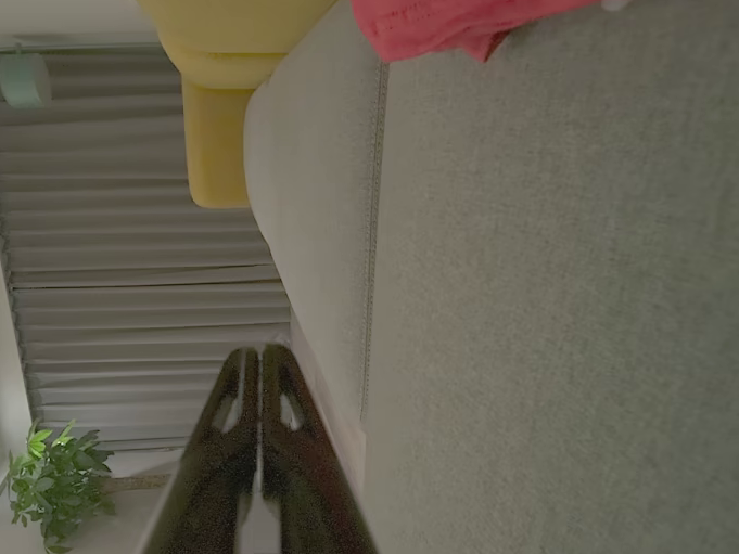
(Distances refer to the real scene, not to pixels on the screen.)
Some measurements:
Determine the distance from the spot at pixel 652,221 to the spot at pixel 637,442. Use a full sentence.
The vector from the spot at pixel 652,221 to the spot at pixel 637,442 has a length of 0.060 meters.
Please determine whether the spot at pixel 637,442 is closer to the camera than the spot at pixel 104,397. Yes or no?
yes
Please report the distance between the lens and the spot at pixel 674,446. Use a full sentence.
From the viewpoint of this photo, the spot at pixel 674,446 is 0.149 meters away.
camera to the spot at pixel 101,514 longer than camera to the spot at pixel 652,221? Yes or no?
yes
